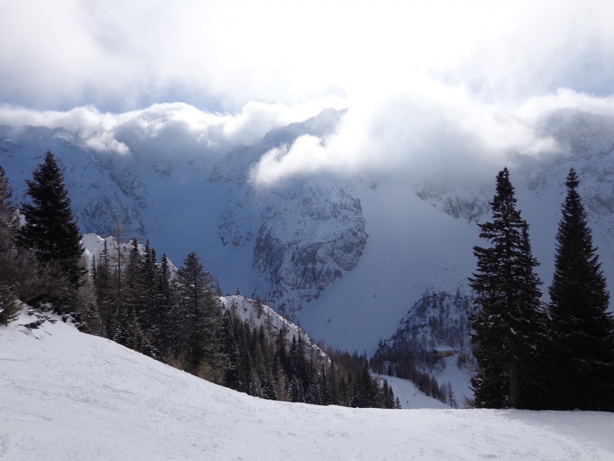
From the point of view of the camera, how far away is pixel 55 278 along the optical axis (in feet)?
72.6

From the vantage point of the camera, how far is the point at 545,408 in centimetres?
2247

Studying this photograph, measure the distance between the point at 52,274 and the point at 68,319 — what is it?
274 cm

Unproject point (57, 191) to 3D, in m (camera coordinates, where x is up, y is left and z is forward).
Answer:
(2.53, 16.27, 26.00)

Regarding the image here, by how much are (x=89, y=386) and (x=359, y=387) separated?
202ft

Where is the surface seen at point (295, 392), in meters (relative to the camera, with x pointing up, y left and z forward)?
(-31.85, 2.20, 78.19)

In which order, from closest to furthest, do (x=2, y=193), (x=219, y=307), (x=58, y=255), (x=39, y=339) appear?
(x=39, y=339) < (x=2, y=193) < (x=58, y=255) < (x=219, y=307)

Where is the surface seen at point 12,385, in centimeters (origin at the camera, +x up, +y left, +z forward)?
(-454, 861, 1164)

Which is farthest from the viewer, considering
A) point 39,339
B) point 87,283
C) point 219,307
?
point 219,307

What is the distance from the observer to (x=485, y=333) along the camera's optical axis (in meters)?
22.4

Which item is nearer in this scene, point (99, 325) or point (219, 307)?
point (99, 325)

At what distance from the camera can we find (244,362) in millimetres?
61438

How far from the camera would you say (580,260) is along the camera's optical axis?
23.0 metres

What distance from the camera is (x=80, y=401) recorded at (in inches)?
489

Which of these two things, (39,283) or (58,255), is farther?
(58,255)

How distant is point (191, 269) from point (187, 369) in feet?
29.8

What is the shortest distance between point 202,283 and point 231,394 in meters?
18.9

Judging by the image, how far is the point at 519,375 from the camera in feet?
74.8

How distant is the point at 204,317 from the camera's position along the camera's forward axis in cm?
3647

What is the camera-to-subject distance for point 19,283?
58.4 feet

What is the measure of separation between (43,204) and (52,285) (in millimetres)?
6635

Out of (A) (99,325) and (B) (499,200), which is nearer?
(B) (499,200)

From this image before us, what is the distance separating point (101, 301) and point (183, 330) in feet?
48.2
